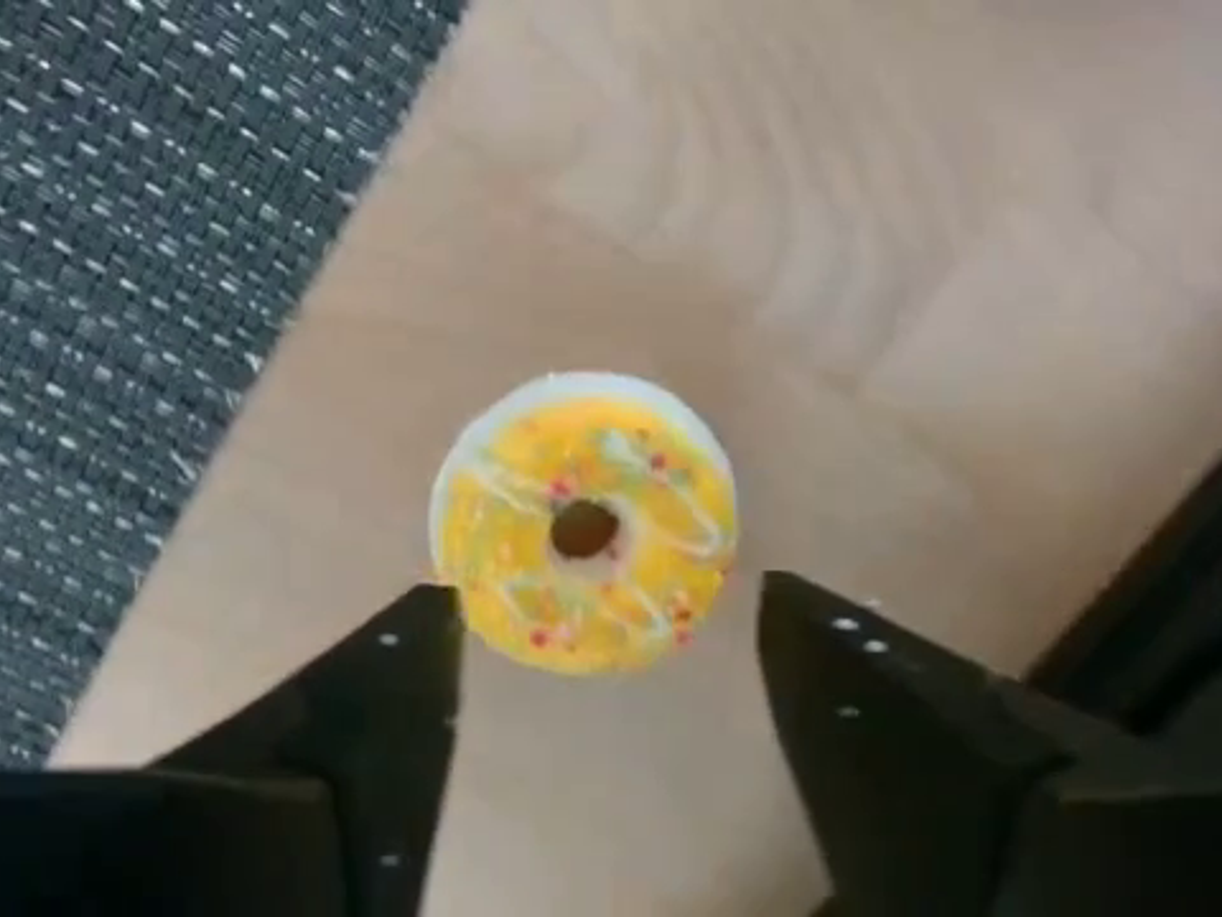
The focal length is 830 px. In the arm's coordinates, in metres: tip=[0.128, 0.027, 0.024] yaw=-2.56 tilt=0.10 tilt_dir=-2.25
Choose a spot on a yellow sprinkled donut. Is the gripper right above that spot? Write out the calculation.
Yellow sprinkled donut: pixel (584, 510)
Spot straight below the gripper: (585, 532)
Gap right in the picture ≈ -0.001 m
Gap up in the picture ≈ 0.004 m
Picture right, in the arm's axes = (cos(yaw), sin(yaw)) = (cos(-2.56), sin(-2.56)) = (-0.836, -0.549)
Picture up, in the arm's axes = (-sin(yaw), cos(yaw)) = (0.549, -0.836)
Move = gap right · picture right + gap up · picture up = -0.001 · (-0.836, -0.549) + 0.004 · (0.549, -0.836) = (0.003, -0.003) m
New position = tip + move = (0.128, 0.027) + (0.003, -0.003) = (0.131, 0.024) m
Distance to move = √(0.003² + (-0.003)²) = 0.004 m
Lined up (within 0.02 m)? 0.004 < 0.02, so yes
